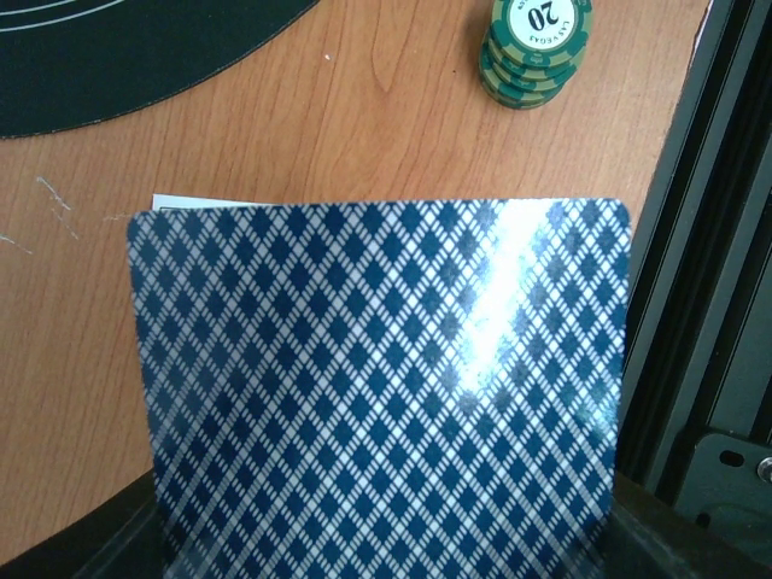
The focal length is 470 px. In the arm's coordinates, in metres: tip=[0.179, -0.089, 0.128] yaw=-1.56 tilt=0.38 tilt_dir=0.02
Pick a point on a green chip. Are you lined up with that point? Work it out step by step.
Green chip: at (537, 33)
Where the gripper would land: (385, 461)
Gap right in the picture ≈ 0.060 m
Gap up in the picture ≈ 0.131 m
Picture right, in the arm's axes = (cos(yaw), sin(yaw)) = (cos(-1.56), sin(-1.56)) = (0.011, -1.000)
Picture up, in the arm's axes = (-sin(yaw), cos(yaw)) = (1.000, 0.011)
Move = gap right × picture right + gap up × picture up = 0.060 × (0.011, -1.000) + 0.131 × (1.000, 0.011) = (0.132, -0.059) m
Target = tip + move = (0.179, -0.089) + (0.132, -0.059) = (0.311, -0.148) m
Distance to move = √(0.132² + (-0.059)²) = 0.145 m
Lined up (within 0.02 m)? 0.145 ≥ 0.02, so no
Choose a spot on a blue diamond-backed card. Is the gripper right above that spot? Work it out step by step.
Blue diamond-backed card: at (381, 380)
Where the gripper would land: (385, 461)
Gap right in the picture ≈ 0.000 m
Gap up in the picture ≈ 0.025 m
Picture right, in the arm's axes = (cos(yaw), sin(yaw)) = (cos(-1.56), sin(-1.56)) = (0.011, -1.000)
Picture up, in the arm's axes = (-sin(yaw), cos(yaw)) = (1.000, 0.011)
Move = gap right × picture right + gap up × picture up = 0.000 × (0.011, -1.000) + 0.025 × (1.000, 0.011) = (0.025, 0.000) m
Target = tip + move = (0.179, -0.089) + (0.025, 0.000) = (0.204, -0.089) m
Distance to move = √(0.025² + 0.000²) = 0.025 m
Lined up (within 0.02 m)? 0.025 ≥ 0.02, so no
